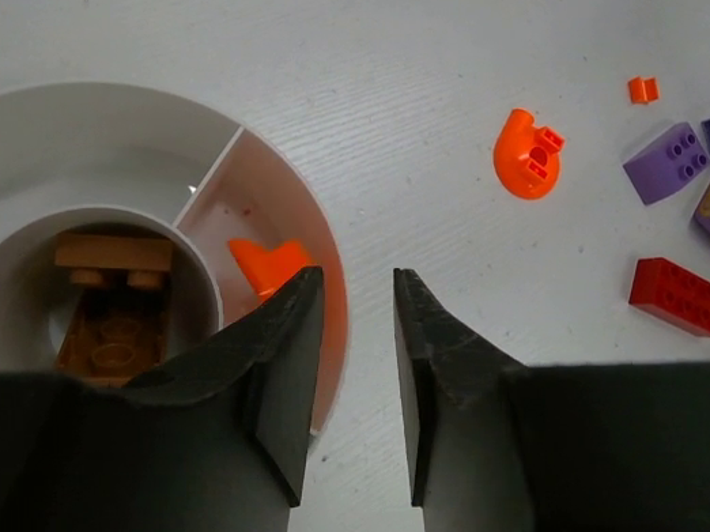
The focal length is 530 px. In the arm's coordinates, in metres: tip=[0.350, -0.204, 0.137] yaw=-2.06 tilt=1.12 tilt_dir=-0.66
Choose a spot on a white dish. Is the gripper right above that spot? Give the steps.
White dish: pixel (59, 146)
Going straight down, the gripper lands at: (280, 301)
Gap right in the picture ~ -0.087 m
Gap up in the picture ~ 0.045 m
Picture right, in the arm's axes = (cos(yaw), sin(yaw)) = (cos(-2.06), sin(-2.06)) = (-0.470, -0.883)
Picture up, in the arm's axes = (-sin(yaw), cos(yaw)) = (0.883, -0.470)
Move = gap right * picture right + gap up * picture up = -0.087 * (-0.470, -0.883) + 0.045 * (0.883, -0.470) = (0.081, 0.056) m
New position = tip + move = (0.350, -0.204) + (0.081, 0.056) = (0.431, -0.148) m
Distance to move = sqrt(0.081**2 + 0.056**2) = 0.098 m
Lined up (within 0.02 m)? 0.098 >= 0.02, so no
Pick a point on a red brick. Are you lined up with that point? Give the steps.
Red brick: pixel (679, 295)
Going straight down, the gripper lands at: (280, 301)
Gap right in the picture ~ 0.245 m
Gap up in the picture ~ 0.005 m
Picture right, in the arm's axes = (cos(yaw), sin(yaw)) = (cos(-2.06), sin(-2.06)) = (-0.470, -0.883)
Picture up, in the arm's axes = (-sin(yaw), cos(yaw)) = (0.883, -0.470)
Move = gap right * picture right + gap up * picture up = 0.245 * (-0.470, -0.883) + 0.005 * (0.883, -0.470) = (-0.111, -0.219) m
New position = tip + move = (0.350, -0.204) + (-0.111, -0.219) = (0.239, -0.423) m
Distance to move = sqrt((-0.111)**2 + (-0.219)**2) = 0.246 m
Lined up (within 0.02 m)? 0.246 >= 0.02, so no
